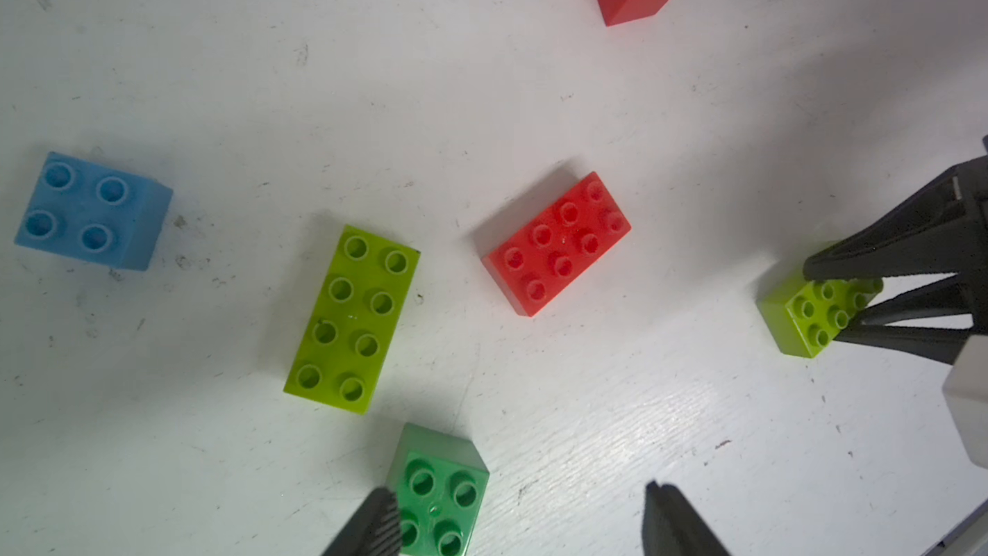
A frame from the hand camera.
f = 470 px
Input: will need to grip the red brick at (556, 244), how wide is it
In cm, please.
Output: Looks like 3.2 centimetres.
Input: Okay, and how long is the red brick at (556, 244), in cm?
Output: Somewhere around 6.6 centimetres.
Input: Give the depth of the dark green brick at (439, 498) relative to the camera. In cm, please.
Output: Approximately 16.6 centimetres.
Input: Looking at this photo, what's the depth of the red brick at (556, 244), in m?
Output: Looks like 0.208 metres.
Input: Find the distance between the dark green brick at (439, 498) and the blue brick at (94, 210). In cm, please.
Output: That's roughly 15.2 centimetres.
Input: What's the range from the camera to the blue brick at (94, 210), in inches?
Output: Approximately 6.4 inches.
